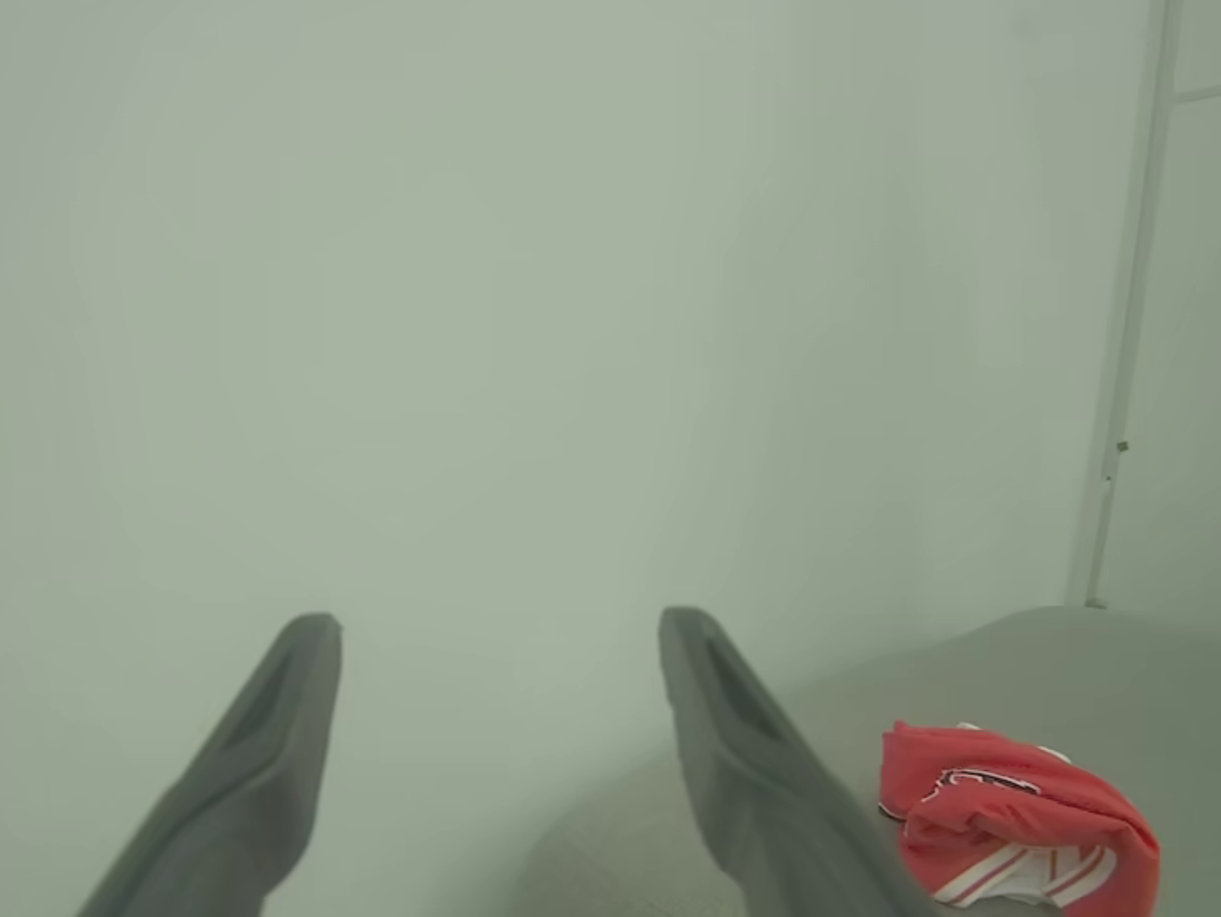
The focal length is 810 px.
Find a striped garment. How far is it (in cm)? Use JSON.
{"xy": [1016, 830], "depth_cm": 48.9}
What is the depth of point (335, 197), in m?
0.600
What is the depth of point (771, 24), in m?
0.814
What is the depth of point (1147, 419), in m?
1.185
